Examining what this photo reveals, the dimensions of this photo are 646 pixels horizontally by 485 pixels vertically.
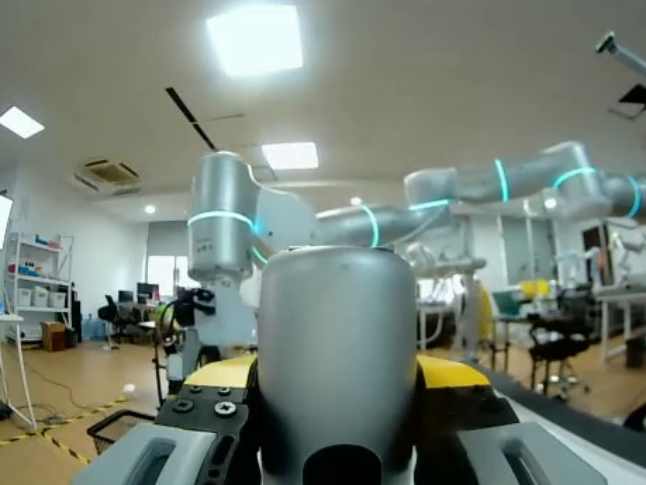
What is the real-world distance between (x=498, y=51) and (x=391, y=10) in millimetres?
912

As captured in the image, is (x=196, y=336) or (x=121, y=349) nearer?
(x=196, y=336)

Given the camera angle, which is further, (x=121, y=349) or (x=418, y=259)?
(x=121, y=349)

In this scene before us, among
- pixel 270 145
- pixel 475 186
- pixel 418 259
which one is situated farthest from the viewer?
pixel 270 145

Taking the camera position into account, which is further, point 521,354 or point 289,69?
point 521,354

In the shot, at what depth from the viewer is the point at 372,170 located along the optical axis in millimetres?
3902

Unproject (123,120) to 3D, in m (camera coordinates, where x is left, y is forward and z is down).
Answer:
(2.029, 2.312, -1.190)

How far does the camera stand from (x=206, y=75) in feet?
6.424

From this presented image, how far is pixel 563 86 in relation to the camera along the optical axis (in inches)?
69.68

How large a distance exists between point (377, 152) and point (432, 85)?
52.11 inches

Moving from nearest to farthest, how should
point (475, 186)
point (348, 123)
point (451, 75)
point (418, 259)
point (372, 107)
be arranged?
point (475, 186)
point (418, 259)
point (451, 75)
point (372, 107)
point (348, 123)

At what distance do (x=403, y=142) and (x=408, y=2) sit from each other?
1909 millimetres

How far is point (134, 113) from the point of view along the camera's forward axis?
7.381 ft

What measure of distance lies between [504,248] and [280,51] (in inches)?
184.87

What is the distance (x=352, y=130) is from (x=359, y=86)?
2.358 ft

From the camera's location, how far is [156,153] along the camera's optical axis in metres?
3.113

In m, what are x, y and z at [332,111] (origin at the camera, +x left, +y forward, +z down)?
(-0.081, 2.603, -1.224)

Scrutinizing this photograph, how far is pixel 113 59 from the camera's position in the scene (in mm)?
1514

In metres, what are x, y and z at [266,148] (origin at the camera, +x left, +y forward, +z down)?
(0.647, 3.221, -1.060)

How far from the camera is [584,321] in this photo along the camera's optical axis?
1.684 metres

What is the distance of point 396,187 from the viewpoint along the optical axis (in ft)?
14.118

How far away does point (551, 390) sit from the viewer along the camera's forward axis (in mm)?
1743

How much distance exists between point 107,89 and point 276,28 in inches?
62.94
